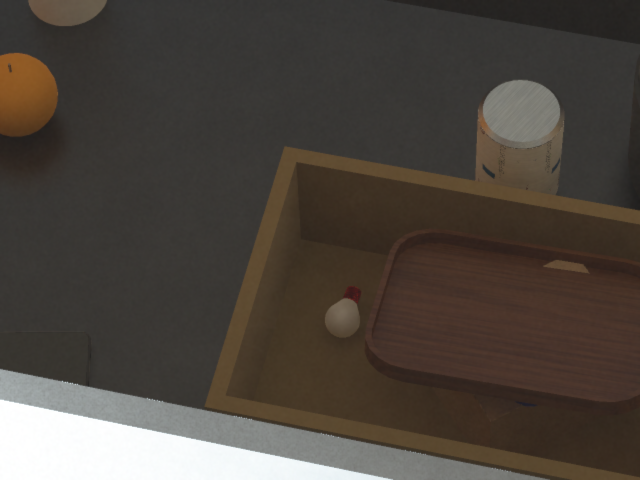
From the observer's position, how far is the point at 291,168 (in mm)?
2110

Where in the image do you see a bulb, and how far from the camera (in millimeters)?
[344, 314], 2132 millimeters

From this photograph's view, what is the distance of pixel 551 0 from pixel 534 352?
2.529ft

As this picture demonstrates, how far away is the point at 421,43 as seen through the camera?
2333 millimetres

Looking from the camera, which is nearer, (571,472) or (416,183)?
(571,472)

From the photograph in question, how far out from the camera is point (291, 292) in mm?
2180

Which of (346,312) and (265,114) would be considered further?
(265,114)

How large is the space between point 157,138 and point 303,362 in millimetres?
276

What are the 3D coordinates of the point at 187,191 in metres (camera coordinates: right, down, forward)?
(-0.118, -0.043, 2.247)

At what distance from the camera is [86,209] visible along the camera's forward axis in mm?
2239

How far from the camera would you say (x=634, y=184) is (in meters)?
2.231

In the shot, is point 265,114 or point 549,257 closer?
point 549,257

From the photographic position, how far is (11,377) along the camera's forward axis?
1.476 meters

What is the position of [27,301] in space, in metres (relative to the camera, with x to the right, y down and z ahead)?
(-0.255, 0.054, 2.186)

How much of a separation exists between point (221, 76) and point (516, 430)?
0.482 m

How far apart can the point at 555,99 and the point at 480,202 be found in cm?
12.6

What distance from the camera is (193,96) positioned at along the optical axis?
230.6 centimetres

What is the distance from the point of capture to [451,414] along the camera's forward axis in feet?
6.897
